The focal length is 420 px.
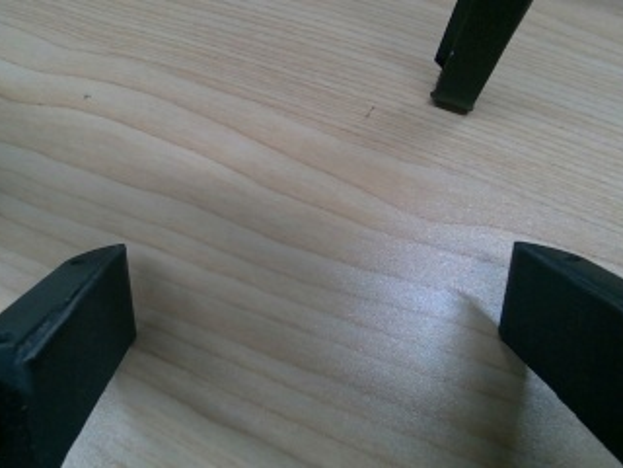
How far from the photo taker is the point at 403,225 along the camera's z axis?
0.282 ft

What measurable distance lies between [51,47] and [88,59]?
11mm

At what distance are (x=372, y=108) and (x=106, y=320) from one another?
74mm

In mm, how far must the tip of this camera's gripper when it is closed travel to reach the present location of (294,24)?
63

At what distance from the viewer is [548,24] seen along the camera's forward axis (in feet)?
0.382

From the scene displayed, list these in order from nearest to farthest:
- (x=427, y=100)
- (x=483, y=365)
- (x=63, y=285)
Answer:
(x=63, y=285), (x=483, y=365), (x=427, y=100)

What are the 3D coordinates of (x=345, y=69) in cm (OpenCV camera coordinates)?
(0.8, -4.1, 10.6)

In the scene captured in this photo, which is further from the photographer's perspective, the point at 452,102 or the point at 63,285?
the point at 452,102

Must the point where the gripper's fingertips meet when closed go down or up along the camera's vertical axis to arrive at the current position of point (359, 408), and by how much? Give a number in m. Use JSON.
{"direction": "down", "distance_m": 0.022}

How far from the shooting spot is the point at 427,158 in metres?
0.094

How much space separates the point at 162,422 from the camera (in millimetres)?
67

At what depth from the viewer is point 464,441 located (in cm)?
6.9

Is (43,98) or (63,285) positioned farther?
(43,98)

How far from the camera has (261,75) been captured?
10.3 centimetres

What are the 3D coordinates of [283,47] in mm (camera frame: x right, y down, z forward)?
(-7, -48, 108)

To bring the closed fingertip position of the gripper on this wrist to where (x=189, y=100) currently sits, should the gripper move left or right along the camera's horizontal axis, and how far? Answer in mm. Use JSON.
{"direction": "left", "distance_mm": 28}

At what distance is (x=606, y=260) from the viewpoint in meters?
0.085

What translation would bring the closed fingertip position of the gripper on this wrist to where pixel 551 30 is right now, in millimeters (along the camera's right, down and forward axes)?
(63, -60, 3)

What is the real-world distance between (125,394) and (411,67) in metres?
0.096

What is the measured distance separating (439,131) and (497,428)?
61 millimetres

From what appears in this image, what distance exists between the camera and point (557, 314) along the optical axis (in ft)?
0.194

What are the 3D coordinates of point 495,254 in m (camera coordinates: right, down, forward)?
(0.035, 0.004, 0.084)

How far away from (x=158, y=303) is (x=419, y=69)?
3.24 inches

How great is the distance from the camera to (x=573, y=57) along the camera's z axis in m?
0.111

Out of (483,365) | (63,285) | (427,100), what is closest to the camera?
(63,285)

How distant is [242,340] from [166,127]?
0.051 metres
